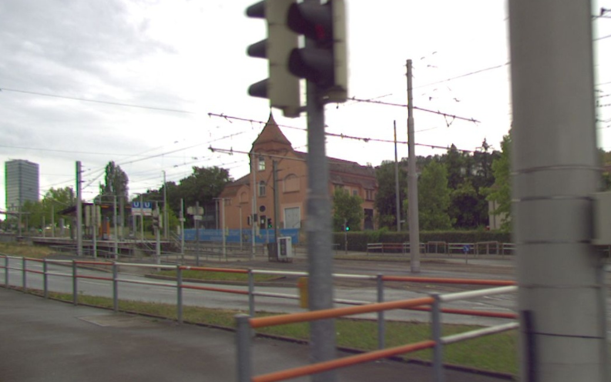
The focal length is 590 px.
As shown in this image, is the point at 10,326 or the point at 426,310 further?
the point at 426,310

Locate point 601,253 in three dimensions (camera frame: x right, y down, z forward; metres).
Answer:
(1.64, 0.33, 3.03)

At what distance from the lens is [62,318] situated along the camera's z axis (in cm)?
1207

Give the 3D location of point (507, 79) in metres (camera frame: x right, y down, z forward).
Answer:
(1.24, -0.67, 3.49)

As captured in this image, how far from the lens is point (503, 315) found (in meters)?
10.8

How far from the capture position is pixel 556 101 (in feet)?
10.2

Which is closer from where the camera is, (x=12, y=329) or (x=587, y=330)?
(x=587, y=330)

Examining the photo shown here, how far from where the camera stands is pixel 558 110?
3.10 m

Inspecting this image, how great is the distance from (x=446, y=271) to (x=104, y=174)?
30.6 m

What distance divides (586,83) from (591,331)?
22.9 feet

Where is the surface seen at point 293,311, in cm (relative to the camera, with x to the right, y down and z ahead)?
(-22, 255, 1279)

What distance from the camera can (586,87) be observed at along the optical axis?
10.2 ft

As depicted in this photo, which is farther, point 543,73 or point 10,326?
point 10,326

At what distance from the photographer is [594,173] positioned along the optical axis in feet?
10.1

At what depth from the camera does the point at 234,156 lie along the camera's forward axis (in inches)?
1144

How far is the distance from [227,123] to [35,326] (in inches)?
757

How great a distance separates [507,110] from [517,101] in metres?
0.20

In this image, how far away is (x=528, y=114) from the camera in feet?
10.6

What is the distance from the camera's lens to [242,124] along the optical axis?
29.5 m

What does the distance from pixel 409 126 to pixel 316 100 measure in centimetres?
2231

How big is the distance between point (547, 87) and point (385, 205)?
68.0 m

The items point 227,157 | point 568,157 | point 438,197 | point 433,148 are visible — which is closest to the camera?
point 568,157

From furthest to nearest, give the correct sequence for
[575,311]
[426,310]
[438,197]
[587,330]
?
[438,197] > [426,310] > [575,311] > [587,330]
